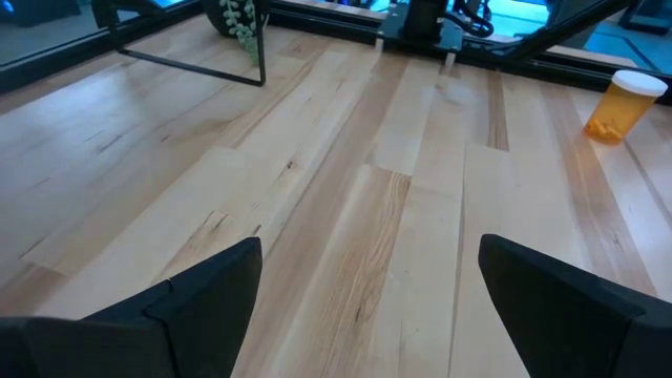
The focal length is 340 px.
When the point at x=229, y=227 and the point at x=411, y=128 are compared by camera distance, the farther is the point at x=411, y=128.
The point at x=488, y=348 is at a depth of 191 mm.
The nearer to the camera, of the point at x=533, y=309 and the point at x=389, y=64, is the point at x=533, y=309.
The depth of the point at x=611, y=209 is 289 mm.
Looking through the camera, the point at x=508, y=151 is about 341 mm away.
